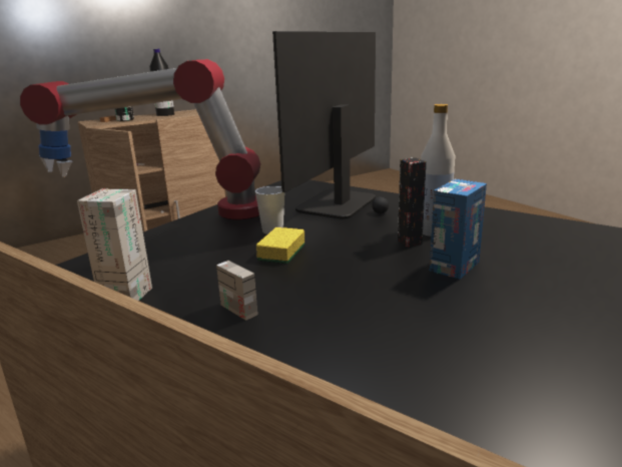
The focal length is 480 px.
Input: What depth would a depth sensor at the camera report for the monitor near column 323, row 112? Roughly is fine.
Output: 123 cm
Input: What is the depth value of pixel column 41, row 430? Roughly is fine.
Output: 100 cm
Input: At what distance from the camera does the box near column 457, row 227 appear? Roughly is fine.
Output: 90 cm
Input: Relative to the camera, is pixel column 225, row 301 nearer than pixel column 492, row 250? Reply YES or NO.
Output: YES
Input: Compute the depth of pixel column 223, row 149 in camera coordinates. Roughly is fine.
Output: 126 cm
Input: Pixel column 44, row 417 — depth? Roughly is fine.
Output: 96 cm
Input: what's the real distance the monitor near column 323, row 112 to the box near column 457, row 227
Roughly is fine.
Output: 51 cm
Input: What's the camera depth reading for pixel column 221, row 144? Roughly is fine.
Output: 125 cm
